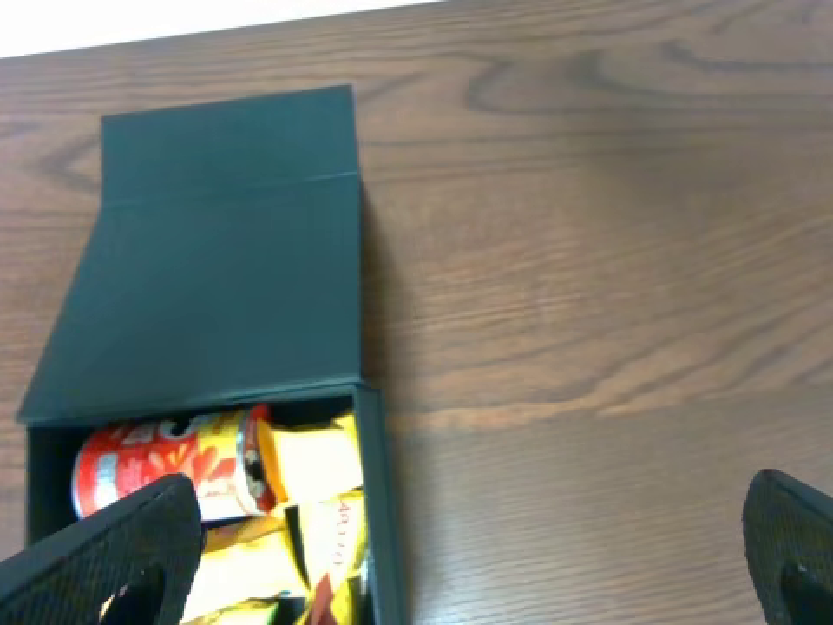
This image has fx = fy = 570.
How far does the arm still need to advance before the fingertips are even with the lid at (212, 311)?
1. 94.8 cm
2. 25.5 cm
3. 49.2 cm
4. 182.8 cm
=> 2
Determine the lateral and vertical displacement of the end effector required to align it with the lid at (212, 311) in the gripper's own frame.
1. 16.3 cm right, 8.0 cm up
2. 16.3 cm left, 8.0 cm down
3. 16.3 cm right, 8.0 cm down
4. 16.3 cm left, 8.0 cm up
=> 2
